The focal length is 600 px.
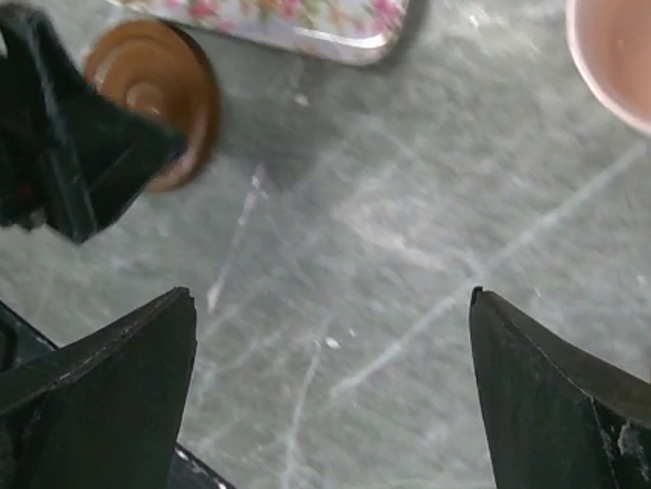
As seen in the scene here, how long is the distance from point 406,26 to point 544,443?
0.862ft

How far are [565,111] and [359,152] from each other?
11.0 cm

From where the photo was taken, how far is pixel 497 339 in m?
0.119

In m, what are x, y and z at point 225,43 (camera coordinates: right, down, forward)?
(-0.060, -0.121, 0.362)

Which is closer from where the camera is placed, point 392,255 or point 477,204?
point 477,204

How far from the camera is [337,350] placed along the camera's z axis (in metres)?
0.359

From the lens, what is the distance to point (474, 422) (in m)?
0.326

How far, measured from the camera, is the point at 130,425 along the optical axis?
0.358 feet

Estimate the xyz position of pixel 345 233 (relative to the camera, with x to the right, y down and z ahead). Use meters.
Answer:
(0.012, -0.006, 0.345)

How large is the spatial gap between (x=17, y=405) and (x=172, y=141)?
24.7cm

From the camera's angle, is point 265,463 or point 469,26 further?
point 265,463

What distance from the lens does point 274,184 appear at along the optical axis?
1.183 ft

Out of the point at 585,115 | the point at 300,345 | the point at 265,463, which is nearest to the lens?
the point at 585,115

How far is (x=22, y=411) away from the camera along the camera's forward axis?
0.254ft

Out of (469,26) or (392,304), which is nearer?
(469,26)

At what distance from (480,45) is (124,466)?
0.843 ft

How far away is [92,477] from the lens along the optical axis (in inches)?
3.71

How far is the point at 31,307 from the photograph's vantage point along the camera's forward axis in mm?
482

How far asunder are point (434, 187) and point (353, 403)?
13.8 cm

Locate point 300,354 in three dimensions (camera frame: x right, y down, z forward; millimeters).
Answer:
(-15, 67, 372)

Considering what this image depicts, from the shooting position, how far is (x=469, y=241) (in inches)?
12.26

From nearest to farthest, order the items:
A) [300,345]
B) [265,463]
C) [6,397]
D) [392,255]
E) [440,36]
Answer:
[6,397] → [440,36] → [392,255] → [300,345] → [265,463]

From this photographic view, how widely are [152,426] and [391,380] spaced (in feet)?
0.792
